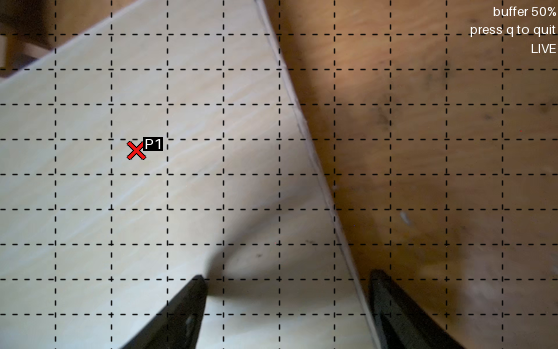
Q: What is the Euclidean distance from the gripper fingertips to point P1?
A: 10.2 centimetres.
